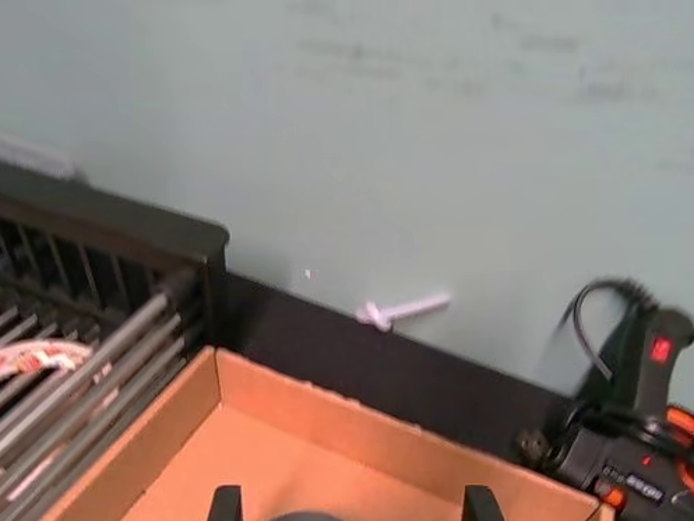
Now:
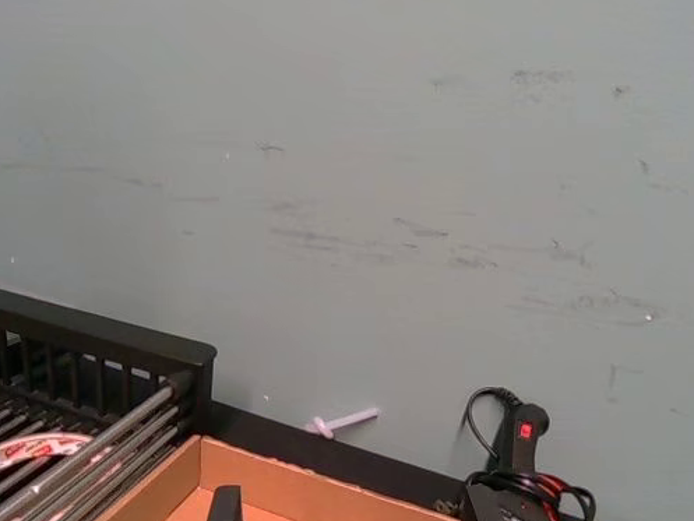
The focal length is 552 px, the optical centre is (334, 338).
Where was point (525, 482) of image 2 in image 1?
[650, 428]
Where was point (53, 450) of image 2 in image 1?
[42, 362]
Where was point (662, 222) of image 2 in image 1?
out of view
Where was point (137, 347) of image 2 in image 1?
[126, 232]
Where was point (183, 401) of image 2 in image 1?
[187, 307]
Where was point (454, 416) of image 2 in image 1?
[552, 313]
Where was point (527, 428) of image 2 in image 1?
[663, 345]
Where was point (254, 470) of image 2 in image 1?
[284, 396]
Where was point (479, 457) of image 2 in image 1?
[580, 364]
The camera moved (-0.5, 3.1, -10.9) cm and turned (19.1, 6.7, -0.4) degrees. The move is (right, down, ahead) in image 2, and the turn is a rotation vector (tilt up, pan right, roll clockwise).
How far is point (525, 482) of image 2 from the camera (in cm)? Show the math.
In image 1: (650, 428)
Lens distortion: small
Corrected for the turn = (650, 428) rotated by (-19.1, -6.7, 0.4) degrees = (598, 626)
Disparity in y = 626 - 482 = 144 px
Pixels from centre = 626 - 338 = 288 px
Depth = (focal length * move down - pixels from centre * move ahead) / disparity = (552 * 3.1 - 288 * (-10.9)) / 144 = (1711.2 - (-3139.2)) / 144 = 4850.4 / 144 = 33.7 cm
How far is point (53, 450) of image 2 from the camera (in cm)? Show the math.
In image 1: (42, 362)
Lens distortion: small
Corrected for the turn = (42, 362) rotated by (-19.1, -6.7, 0.4) degrees = (-75, 564)
Disparity in x = -75 - 53 = -128 px
Pixels from centre = -75 - 334 = -409 px
Depth = (focal length * move right - pixels from centre * move ahead) / disparity = (552 * (-0.5) - (-409) * (-10.9)) / (-128) = (-276 - 4458.1) / (-128) = -4734.1 / (-128) = 37.0 cm
